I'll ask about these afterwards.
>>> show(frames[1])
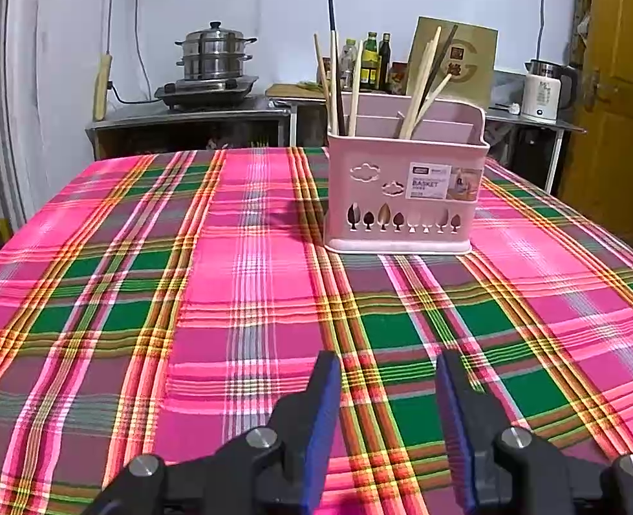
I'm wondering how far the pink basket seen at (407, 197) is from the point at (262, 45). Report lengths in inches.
about 58.7 inches
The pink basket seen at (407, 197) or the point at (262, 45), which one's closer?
the pink basket seen at (407, 197)
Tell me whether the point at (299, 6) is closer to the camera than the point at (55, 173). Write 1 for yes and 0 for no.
0
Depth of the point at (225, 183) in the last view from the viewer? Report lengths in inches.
about 21.3 inches
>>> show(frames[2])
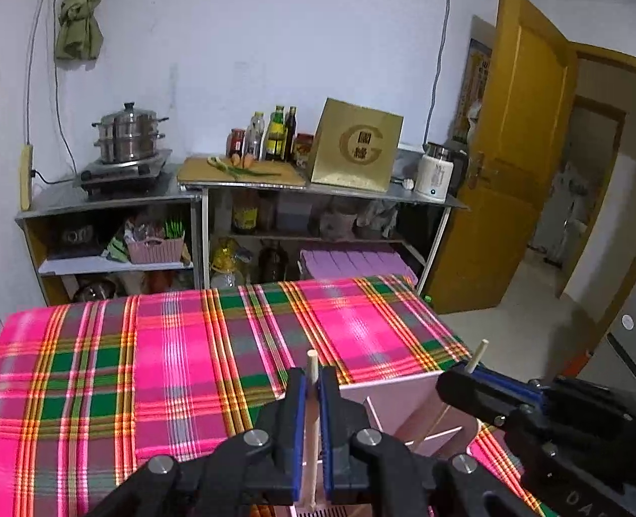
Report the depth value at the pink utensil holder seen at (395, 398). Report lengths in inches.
about 9.0 inches
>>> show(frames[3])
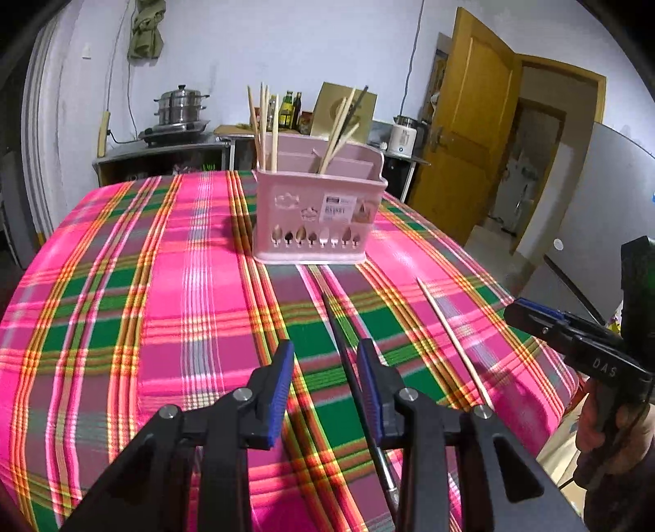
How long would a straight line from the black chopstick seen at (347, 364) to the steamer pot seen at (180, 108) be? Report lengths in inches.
about 53.5 inches
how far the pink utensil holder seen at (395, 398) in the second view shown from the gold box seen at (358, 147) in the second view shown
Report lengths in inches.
about 38.1 inches
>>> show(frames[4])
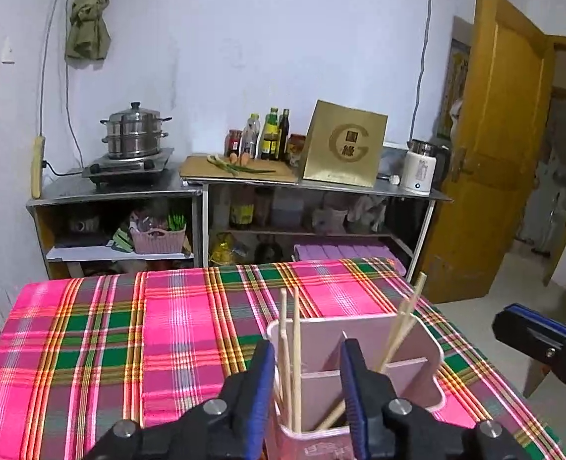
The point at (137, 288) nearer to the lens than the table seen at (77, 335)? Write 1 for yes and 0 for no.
0
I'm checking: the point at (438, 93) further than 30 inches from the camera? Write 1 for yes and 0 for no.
1
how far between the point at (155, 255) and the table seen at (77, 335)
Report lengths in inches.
about 31.3 inches
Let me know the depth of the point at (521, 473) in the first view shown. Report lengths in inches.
about 2.4 inches
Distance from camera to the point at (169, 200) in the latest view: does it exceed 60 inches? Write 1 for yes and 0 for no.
0
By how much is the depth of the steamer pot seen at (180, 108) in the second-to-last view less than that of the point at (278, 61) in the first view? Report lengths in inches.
27.1 inches
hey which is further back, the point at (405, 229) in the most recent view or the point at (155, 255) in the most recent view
the point at (405, 229) in the most recent view
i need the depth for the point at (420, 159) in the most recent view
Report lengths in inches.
about 47.7 inches
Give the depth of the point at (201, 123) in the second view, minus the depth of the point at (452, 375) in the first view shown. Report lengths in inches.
44.8 inches
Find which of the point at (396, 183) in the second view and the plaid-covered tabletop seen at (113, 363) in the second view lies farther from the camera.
the point at (396, 183) in the second view
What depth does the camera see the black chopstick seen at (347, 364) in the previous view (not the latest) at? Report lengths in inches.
about 8.1 inches
